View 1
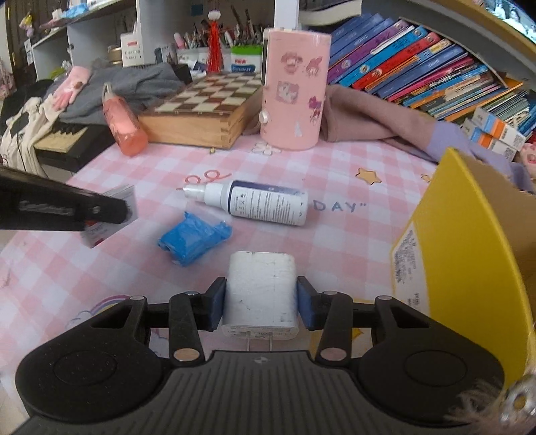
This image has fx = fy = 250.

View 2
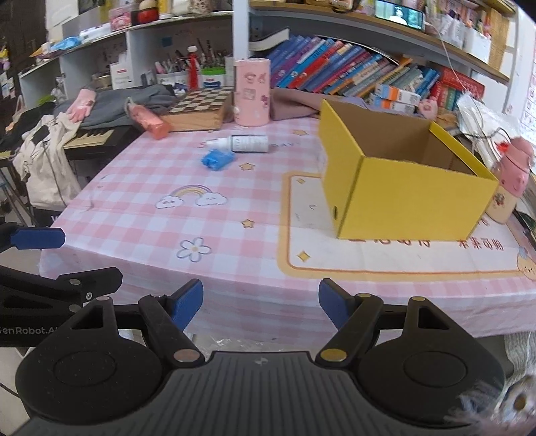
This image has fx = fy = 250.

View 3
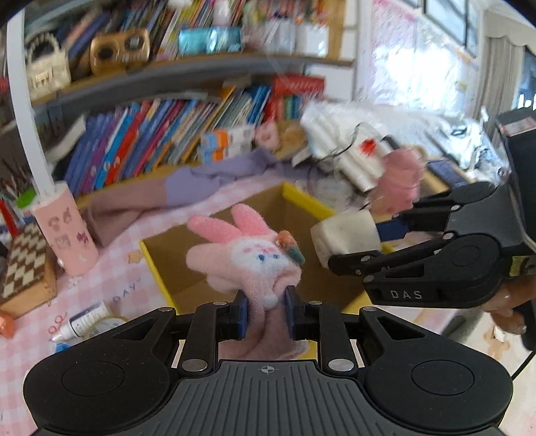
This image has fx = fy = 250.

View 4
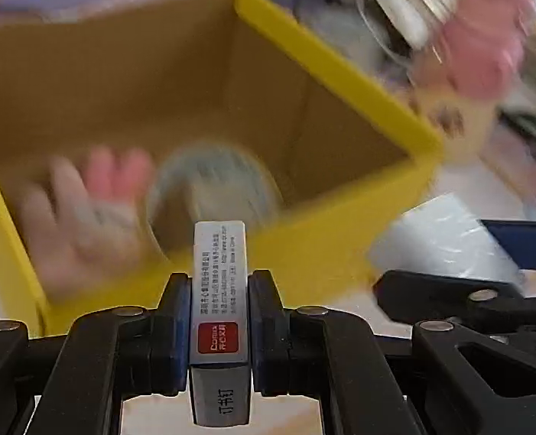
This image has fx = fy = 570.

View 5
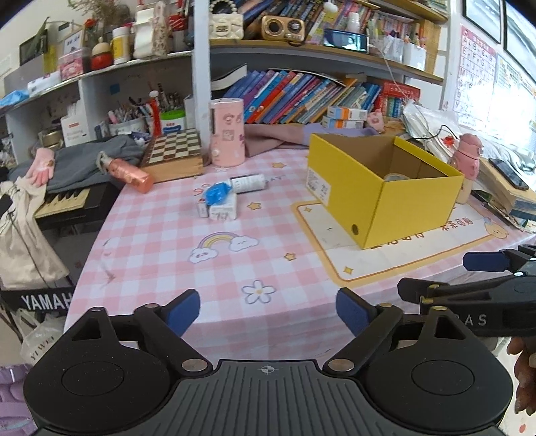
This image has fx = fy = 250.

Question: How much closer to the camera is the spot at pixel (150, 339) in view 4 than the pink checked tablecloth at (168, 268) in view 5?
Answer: 221 millimeters

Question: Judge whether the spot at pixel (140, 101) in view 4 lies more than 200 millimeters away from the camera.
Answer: yes

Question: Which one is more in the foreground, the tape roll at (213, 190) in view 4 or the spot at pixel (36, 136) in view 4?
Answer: the tape roll at (213, 190) in view 4

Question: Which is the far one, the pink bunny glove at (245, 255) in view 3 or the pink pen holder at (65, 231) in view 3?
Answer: the pink pen holder

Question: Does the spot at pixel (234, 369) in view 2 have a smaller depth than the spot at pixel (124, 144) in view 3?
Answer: yes

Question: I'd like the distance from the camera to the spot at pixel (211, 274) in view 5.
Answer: 321 millimeters

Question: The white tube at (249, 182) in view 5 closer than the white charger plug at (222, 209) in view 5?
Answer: no

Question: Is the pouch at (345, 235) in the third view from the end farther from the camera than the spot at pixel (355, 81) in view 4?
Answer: no

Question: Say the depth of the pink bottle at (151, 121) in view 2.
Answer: 490 millimeters

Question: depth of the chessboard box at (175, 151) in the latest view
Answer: 557 millimeters

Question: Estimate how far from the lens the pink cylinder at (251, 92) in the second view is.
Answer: 504 millimeters

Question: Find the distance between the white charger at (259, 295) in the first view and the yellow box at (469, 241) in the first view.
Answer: 115 millimeters

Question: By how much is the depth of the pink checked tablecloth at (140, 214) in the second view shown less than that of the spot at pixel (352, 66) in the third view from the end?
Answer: 334 millimeters

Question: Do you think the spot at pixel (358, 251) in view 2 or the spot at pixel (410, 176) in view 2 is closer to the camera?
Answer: the spot at pixel (410, 176) in view 2

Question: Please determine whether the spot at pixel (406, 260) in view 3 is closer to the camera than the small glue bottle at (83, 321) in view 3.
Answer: yes

